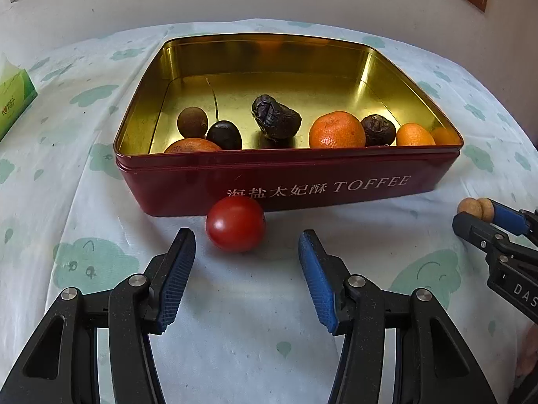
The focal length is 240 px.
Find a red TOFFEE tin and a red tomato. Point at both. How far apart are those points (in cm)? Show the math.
Red TOFFEE tin: pixel (323, 188), depth ≈ 13.3 cm
Red tomato: pixel (236, 229), depth ≈ 11.2 cm
Gap across the image ≈ 5.2 cm
Depth gap = 13.3 − 11.2 = 2.1 cm
Total distance = √(gap across the image² + depth gap²) = √(5.2² + 2.1²) = 5.6 cm
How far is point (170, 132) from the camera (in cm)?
19.2
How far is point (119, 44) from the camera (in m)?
0.357
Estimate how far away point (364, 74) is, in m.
0.257
